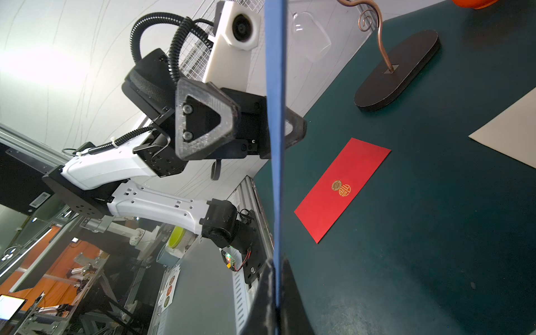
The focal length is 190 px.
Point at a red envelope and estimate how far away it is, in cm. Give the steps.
Location: (361, 156)
Edge pixels: (306, 228), (371, 144)
Size in pixels = sqrt((371 - 306)^2 + (228 - 144)^2) = 106 px
Actual size ≈ 20.5 cm
Distance = focal length * actual size / size in pixels = 190 * 20.5 / 106 = 36.7 cm
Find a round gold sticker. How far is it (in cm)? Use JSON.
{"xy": [345, 189], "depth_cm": 36.3}
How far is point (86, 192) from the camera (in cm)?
36.8
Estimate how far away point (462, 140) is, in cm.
26.2
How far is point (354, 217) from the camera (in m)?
0.320
